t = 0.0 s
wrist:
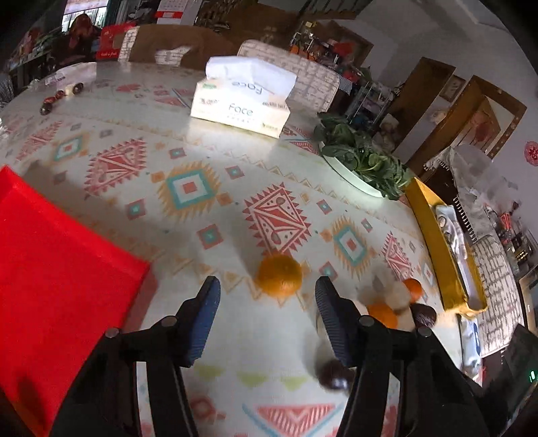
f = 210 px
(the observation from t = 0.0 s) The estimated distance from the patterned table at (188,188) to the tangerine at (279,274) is 116 mm.
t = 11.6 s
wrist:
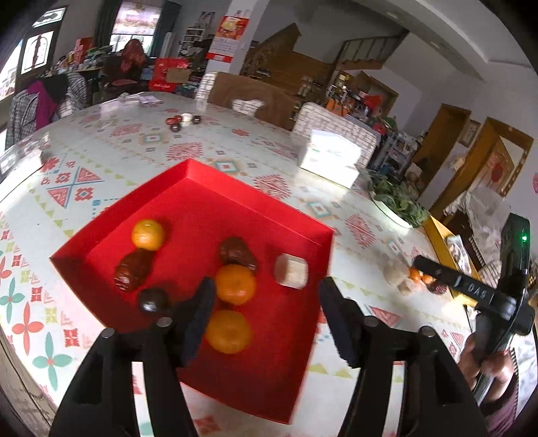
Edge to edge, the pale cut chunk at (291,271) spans 37 mm.
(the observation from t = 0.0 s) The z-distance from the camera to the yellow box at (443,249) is 261 mm.
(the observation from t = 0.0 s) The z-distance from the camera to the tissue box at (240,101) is 240 mm.
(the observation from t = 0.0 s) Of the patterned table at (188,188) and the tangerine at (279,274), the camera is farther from the patterned table.
